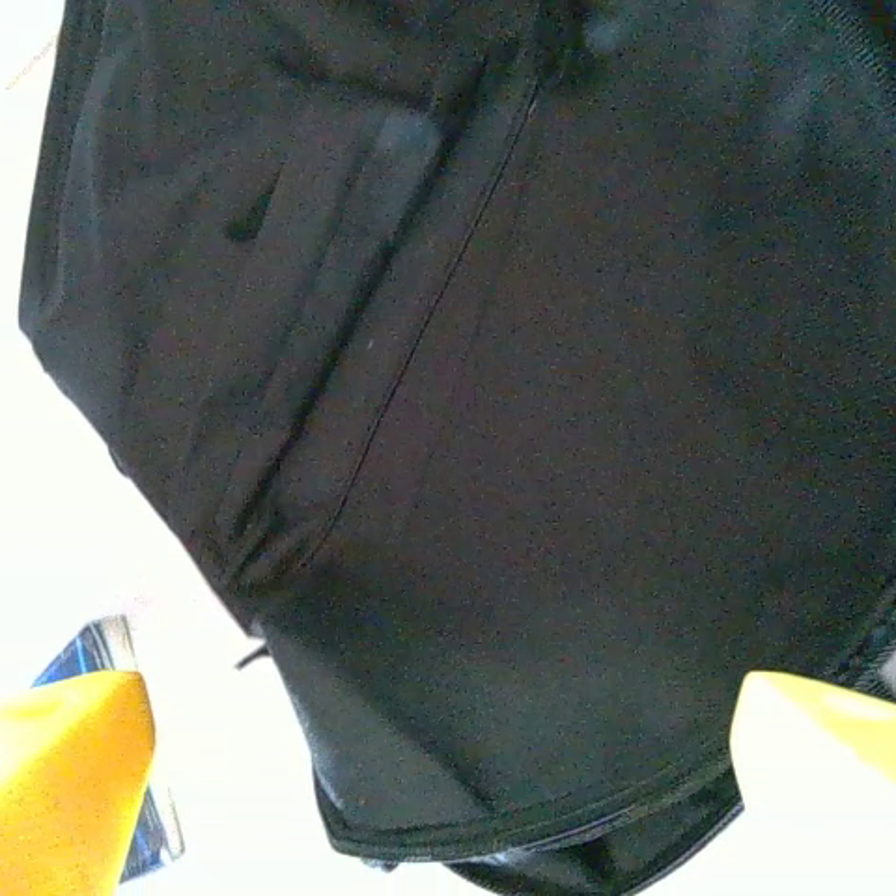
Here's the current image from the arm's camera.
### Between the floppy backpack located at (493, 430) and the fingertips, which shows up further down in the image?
The fingertips.

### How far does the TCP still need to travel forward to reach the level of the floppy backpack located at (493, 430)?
Roughly 14.7 cm.

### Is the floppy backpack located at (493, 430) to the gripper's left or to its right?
Right.

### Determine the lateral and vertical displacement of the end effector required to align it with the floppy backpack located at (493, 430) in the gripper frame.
1.7 cm right / 2.9 cm down.

